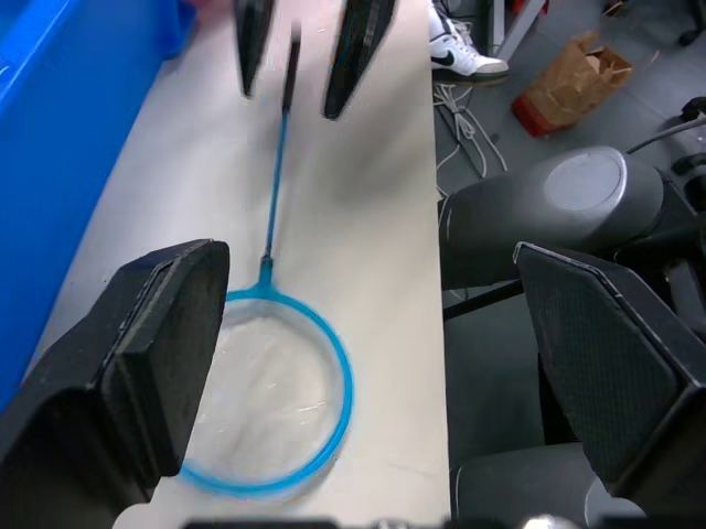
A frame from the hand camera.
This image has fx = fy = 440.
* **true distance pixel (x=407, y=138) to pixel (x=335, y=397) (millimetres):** 162
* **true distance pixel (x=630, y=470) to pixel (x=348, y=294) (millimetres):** 147
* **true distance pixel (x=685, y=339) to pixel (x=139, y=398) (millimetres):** 78
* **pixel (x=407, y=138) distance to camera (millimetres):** 266
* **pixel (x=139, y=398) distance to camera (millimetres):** 61
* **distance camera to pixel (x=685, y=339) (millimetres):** 61
